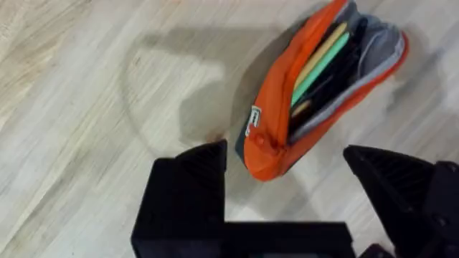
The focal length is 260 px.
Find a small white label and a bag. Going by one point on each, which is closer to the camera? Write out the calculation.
Small white label: pixel (255, 113), depth ≈ 31.4 cm
Bag: pixel (277, 137), depth ≈ 26.4 cm
Compare the depths: 26.4 < 31.4
Answer: bag
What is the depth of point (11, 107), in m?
0.334
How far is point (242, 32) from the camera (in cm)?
33.4
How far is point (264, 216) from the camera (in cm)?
38.2
